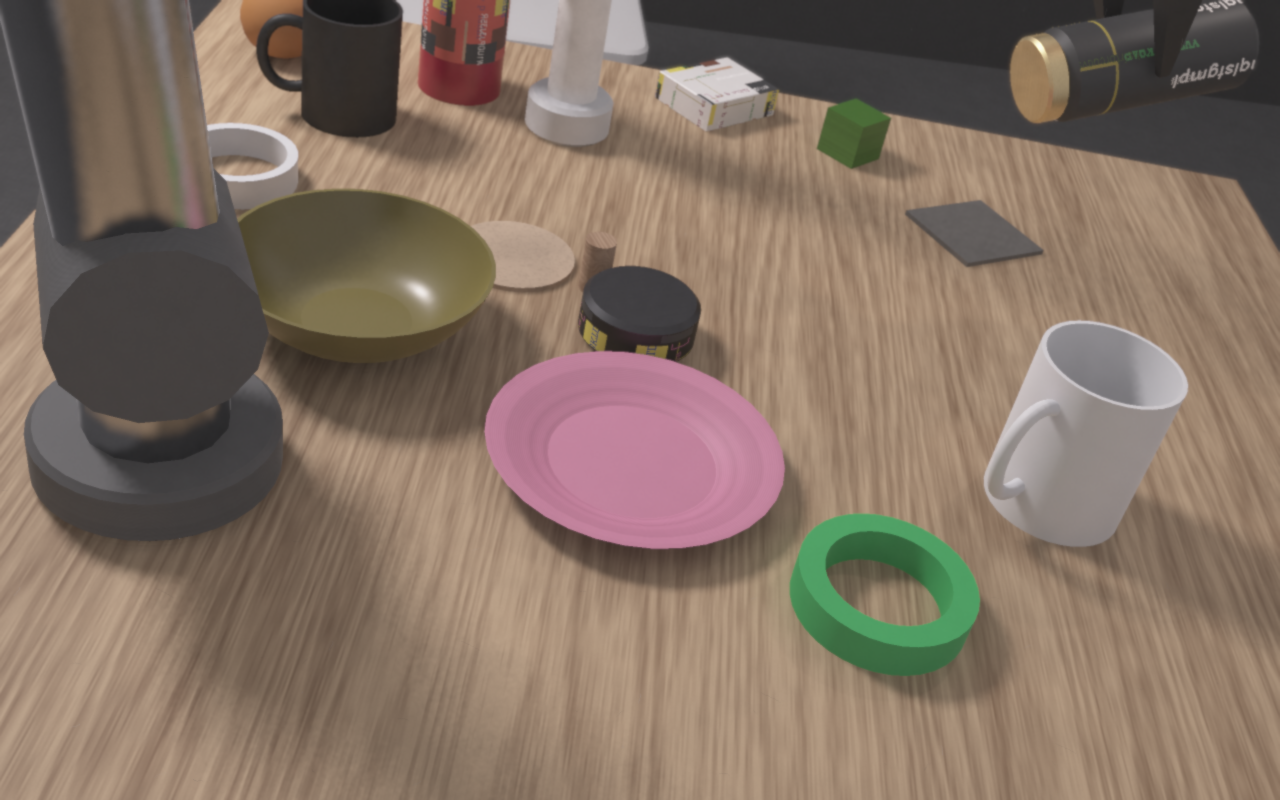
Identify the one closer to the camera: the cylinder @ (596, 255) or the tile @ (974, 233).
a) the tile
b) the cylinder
b
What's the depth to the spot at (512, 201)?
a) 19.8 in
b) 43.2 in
b
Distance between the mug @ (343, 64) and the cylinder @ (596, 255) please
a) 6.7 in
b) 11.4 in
b
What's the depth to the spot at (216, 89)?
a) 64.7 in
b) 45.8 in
b
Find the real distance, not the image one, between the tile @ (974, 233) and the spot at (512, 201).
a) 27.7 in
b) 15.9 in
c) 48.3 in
b
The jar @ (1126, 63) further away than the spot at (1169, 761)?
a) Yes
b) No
a
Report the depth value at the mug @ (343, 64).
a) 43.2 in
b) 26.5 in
a
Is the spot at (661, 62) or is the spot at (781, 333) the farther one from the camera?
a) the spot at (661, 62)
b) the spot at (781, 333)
a
